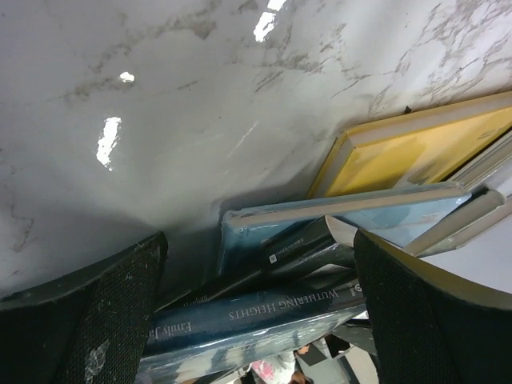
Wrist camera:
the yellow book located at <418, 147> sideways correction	3.4 inches to the right
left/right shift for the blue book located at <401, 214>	3.2 inches to the right
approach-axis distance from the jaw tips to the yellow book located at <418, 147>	1.7 inches
